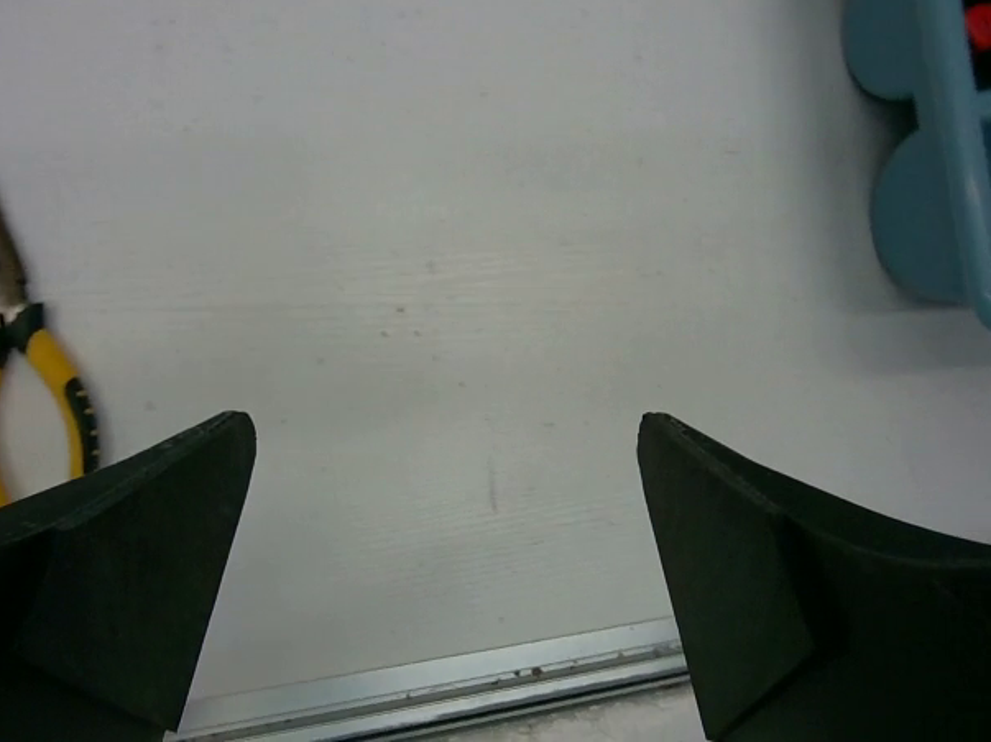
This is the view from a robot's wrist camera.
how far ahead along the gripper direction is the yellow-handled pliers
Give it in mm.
116 millimetres.
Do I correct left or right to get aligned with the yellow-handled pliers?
Left.
